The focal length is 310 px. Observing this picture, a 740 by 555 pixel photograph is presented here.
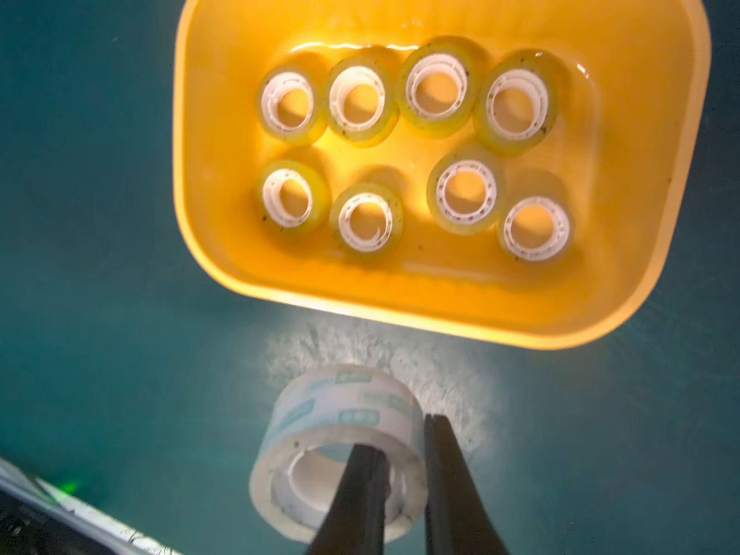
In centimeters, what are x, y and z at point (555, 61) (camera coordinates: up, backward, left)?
(11.8, -17.3, -10.9)

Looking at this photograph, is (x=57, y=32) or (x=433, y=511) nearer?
(x=433, y=511)

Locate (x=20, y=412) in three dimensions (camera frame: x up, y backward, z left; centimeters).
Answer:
(-12.4, -33.3, 34.3)

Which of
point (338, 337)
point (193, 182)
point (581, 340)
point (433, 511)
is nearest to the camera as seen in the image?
point (433, 511)

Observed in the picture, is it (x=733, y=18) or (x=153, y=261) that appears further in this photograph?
(x=153, y=261)

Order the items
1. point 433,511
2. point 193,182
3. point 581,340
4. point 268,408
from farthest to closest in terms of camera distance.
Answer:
point 268,408
point 193,182
point 581,340
point 433,511

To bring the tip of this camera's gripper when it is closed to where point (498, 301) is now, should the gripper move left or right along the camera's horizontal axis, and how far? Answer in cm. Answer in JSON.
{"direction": "right", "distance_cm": 6.9}

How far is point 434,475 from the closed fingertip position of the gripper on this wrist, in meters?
0.030

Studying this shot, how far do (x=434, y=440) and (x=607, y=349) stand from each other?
18.3 cm

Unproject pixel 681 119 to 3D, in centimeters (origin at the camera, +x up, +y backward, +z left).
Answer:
(6.1, -11.9, -13.0)

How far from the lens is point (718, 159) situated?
166 millimetres

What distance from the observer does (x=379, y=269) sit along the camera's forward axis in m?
0.210

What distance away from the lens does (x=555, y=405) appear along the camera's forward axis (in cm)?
21.0

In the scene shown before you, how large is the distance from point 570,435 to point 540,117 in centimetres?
19.7

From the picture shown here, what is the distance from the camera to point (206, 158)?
0.589ft

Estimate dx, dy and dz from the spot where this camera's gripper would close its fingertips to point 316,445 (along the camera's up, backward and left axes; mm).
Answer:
(10, 19, 20)

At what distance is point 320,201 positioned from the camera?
210 mm

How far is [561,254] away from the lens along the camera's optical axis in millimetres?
179

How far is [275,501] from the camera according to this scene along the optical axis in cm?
8.8

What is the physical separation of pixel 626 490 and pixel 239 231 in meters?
0.308

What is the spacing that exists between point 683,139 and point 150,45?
0.338 metres

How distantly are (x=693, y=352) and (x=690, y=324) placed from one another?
0.018 m

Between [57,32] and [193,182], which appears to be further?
[57,32]

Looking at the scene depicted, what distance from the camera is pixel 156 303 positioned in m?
0.275

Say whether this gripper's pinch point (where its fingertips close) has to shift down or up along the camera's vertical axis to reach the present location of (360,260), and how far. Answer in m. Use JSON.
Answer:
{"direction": "up", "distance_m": 0.059}

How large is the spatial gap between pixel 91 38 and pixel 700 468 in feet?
1.729

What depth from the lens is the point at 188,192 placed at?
0.172 metres
